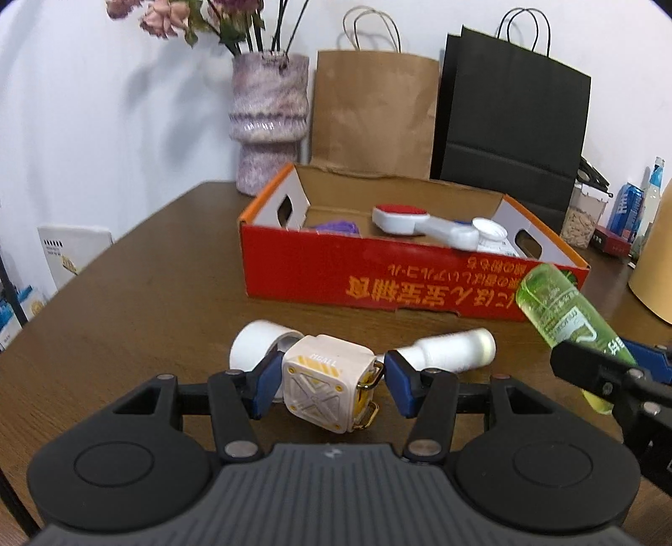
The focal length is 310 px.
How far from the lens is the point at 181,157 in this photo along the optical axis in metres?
0.588

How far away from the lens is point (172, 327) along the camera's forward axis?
23.0 cm

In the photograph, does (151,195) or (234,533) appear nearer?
(234,533)

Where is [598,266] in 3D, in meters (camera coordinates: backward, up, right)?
(-0.425, 0.025, 0.485)

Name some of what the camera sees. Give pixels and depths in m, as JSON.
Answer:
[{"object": "brown table", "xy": [147, 273], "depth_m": 0.290}, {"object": "white bottle", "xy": [454, 349], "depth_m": 0.198}, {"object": "cream cube-shaped gadget", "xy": [326, 380], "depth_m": 0.137}, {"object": "white tape roll", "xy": [256, 340], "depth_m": 0.169}, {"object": "white jar", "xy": [487, 231], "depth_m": 0.300}, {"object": "box", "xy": [378, 273], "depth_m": 0.248}]

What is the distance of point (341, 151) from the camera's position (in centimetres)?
49.8

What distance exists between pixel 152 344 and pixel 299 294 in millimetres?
130

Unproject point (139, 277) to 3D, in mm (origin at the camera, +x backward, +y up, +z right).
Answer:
(-283, 3, -205)

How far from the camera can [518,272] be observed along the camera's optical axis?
239 mm

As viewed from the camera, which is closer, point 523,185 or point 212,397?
point 212,397

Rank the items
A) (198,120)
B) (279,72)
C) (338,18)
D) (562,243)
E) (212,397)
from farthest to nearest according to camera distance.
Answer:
1. (198,120)
2. (338,18)
3. (279,72)
4. (562,243)
5. (212,397)

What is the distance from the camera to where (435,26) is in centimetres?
40.4

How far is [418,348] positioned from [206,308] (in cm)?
17.6

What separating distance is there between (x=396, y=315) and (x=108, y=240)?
83.1 cm

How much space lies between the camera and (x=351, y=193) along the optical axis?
1.454 ft

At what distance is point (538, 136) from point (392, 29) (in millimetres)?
314

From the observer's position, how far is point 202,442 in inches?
5.97

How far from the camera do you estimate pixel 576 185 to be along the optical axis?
0.417m
